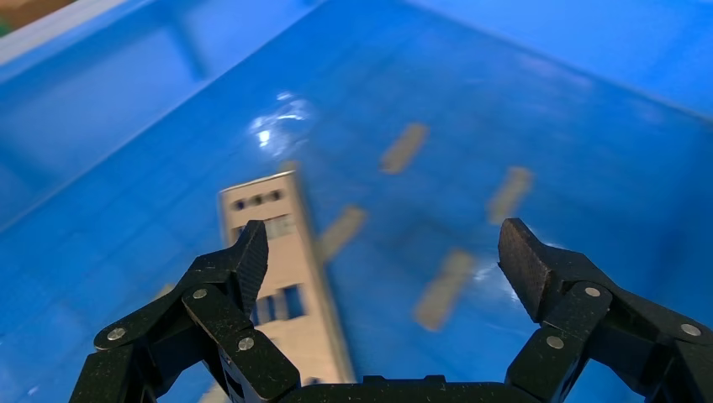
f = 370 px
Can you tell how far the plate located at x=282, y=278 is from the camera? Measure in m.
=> ~0.217 metres
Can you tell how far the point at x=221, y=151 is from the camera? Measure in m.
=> ~0.269 metres
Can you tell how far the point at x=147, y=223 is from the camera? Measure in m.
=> ~0.245 metres
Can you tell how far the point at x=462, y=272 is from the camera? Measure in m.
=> ~0.216 metres
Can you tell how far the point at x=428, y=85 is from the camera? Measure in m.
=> ~0.289 metres
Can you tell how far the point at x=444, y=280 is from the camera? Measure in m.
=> ~0.214 metres
